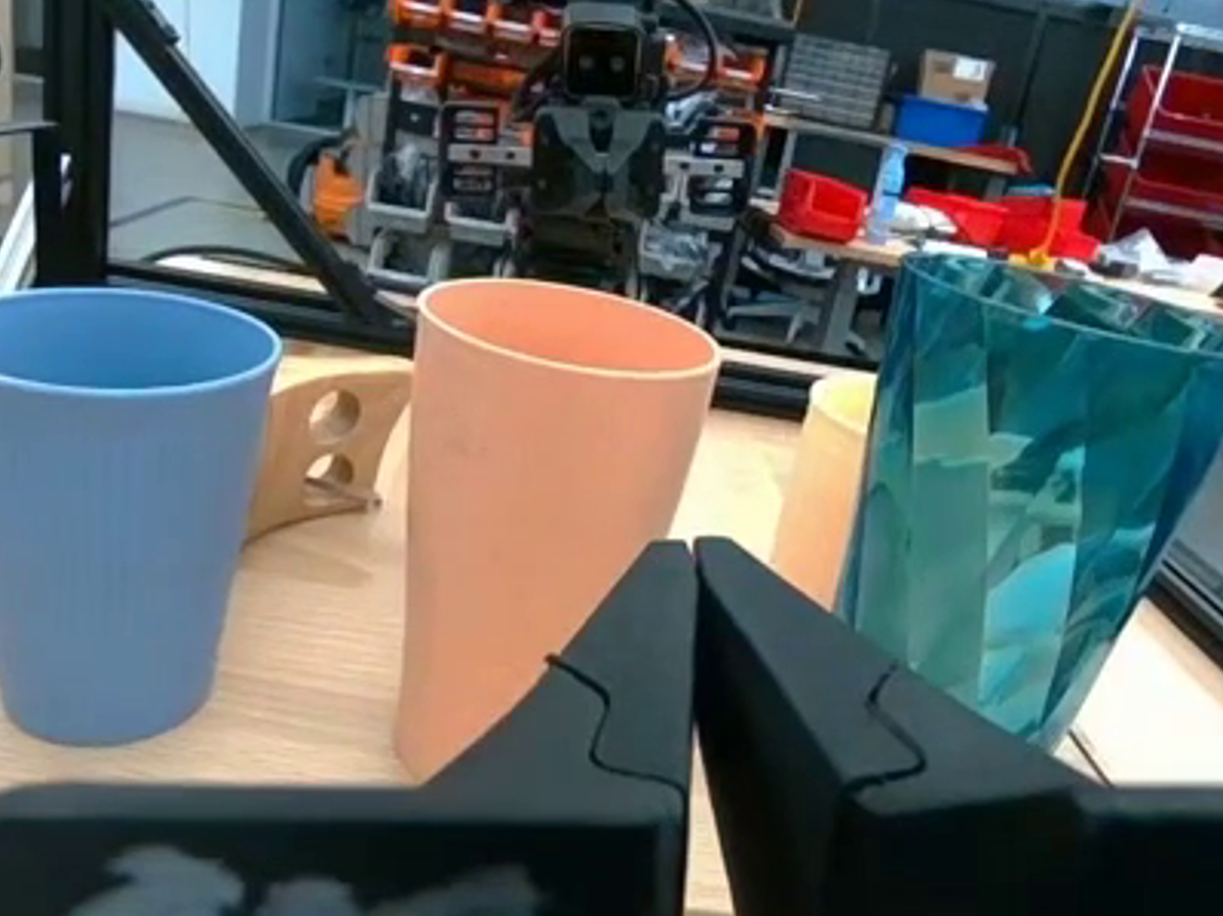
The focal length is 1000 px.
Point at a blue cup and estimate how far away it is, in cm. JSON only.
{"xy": [160, 433], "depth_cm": 22.7}
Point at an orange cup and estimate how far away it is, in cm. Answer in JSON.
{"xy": [562, 372], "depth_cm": 21.4}
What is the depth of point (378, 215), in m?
2.299
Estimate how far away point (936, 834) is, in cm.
4.7
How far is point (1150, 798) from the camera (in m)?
0.035
